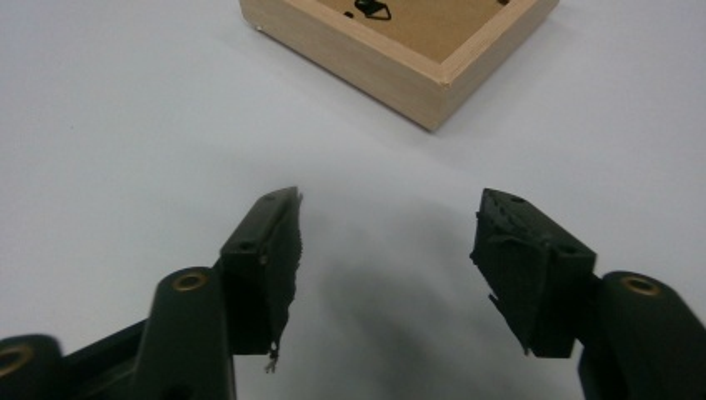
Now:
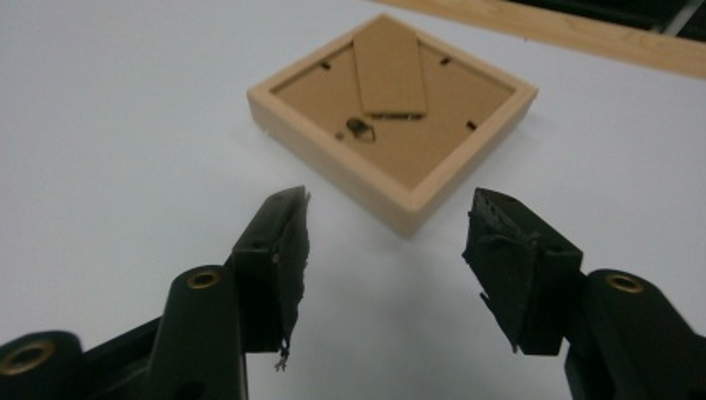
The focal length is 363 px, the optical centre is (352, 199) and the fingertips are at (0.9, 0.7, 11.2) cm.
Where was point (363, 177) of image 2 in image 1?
[381, 52]
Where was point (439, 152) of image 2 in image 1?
[468, 26]
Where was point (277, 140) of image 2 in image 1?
[272, 39]
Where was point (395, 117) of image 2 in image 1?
out of view
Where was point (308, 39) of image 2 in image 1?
out of view
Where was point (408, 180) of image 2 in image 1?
[435, 55]
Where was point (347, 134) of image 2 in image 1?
[356, 12]
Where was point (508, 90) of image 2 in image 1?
out of view
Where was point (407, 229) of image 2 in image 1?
[434, 115]
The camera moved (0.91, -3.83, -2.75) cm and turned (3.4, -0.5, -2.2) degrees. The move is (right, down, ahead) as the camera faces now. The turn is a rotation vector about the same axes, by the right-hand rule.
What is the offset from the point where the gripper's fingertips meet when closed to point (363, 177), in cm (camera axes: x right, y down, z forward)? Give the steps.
In image 1: (381, 52)
Lens distortion: small
Without the rotation = (381, 52) rotated by (-3.4, 0.5, 2.2) degrees = (389, 78)
Parallax in y = 78 - 177 = -99 px
Pixels from centre = 78 - 199 = -121 px
Depth = (focal length × move down - pixels from centre × move ahead) / parallax = (363 × (-3.83) - (-121) × (-2.75)) / (-99) = (-1390.29 - 332.75) / (-99) = -1723.04 / (-99) = 17.4 cm
Right of the camera = (x - centre x) × depth / focal length = (363 - 352) × 17.4 / 363 = 0.5 cm
Down from the camera = (y - centre y) × depth / focal length = (177 - 199) × 17.4 / 363 = -1.1 cm
Offset = (right, down, depth) - fingertips = (0.5, -1.1, 17.4) - (0.9, 0.7, 11.2) = (-0.4, -1.8, 6.2) cm
If I closed now, would that point be between the fingertips? no
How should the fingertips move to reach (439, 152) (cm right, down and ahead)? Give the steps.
In image 1: (468, 26)
Lens distortion: small
Without the rotation = (468, 26) rotated by (-3.4, 0.5, 2.2) degrees = (474, 56)
Parallax in y = 56 - 152 = -96 px
Pixels from centre = 56 - 199 = -143 px
Depth = (focal length × move down - pixels from centre × move ahead) / parallax = (363 × (-3.83) - (-143) × (-2.75)) / (-96) = (-1390.29 - 393.25) / (-96) = -1783.54 / (-96) = 18.6 cm
Right of the camera = (x - centre x) × depth / focal length = (439 - 352) × 18.6 / 363 = 4.5 cm
Down from the camera = (y - centre y) × depth / focal length = (152 - 199) × 18.6 / 363 = -2.4 cm
Offset = (right, down, depth) - fingertips = (4.5, -2.4, 18.6) - (0.9, 0.7, 11.2) = (3.6, -3.1, 7.4) cm
If I closed now, would that point be between the fingertips? no
